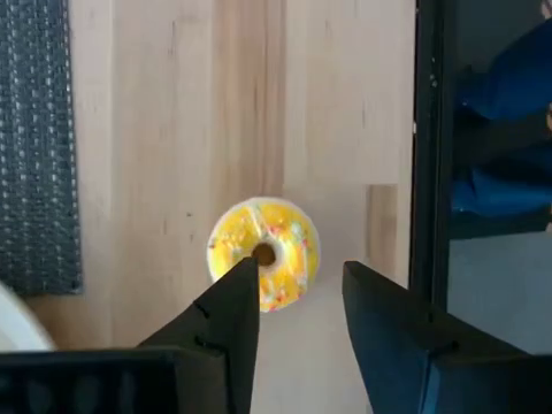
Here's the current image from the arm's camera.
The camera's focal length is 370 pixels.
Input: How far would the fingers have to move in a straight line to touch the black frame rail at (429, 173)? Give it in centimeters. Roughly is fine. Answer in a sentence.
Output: The straight-line distance between the gripper tips and the black frame rail at (429, 173) is 11 cm.
